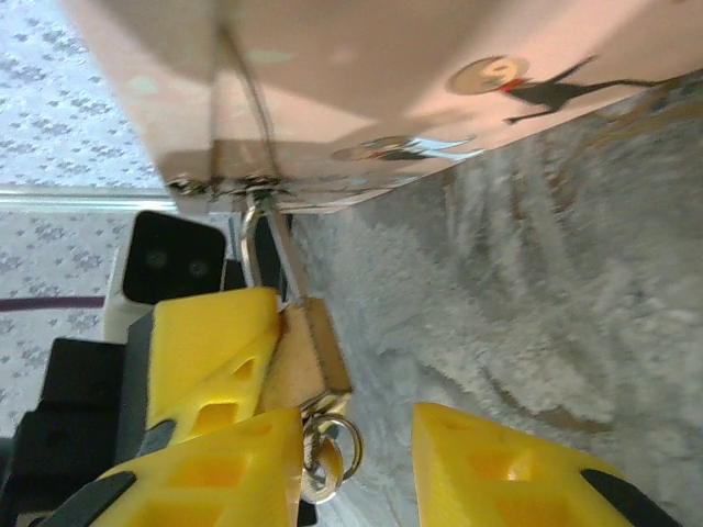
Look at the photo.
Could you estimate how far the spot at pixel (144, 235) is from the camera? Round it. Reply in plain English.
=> The distance from the camera to the spot at pixel (144, 235) is 7 inches.
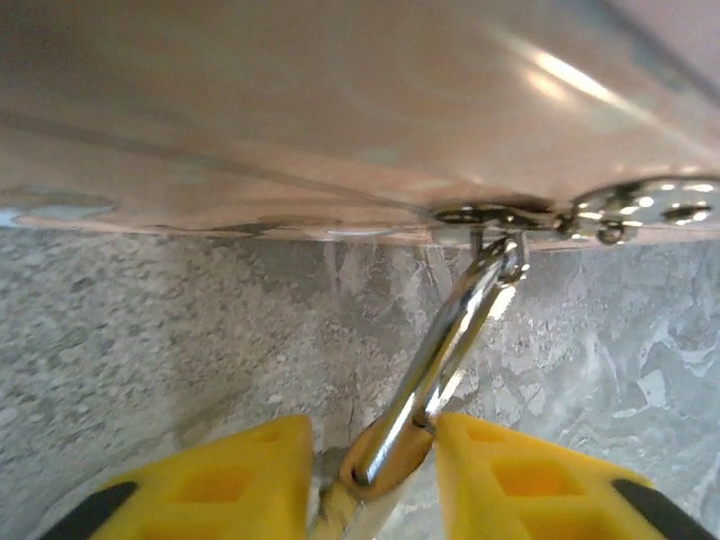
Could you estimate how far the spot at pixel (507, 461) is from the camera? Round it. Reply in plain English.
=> The distance from the camera to the spot at pixel (507, 461) is 3 inches.
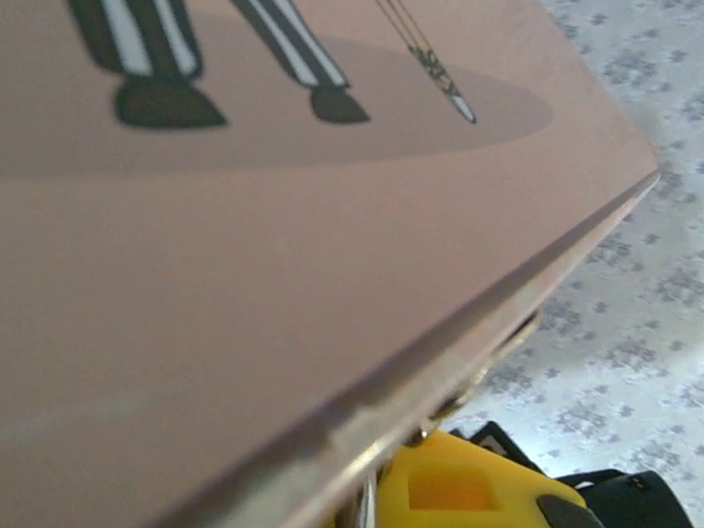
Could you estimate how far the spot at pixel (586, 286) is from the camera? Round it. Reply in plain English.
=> The distance from the camera to the spot at pixel (586, 286) is 21 inches.
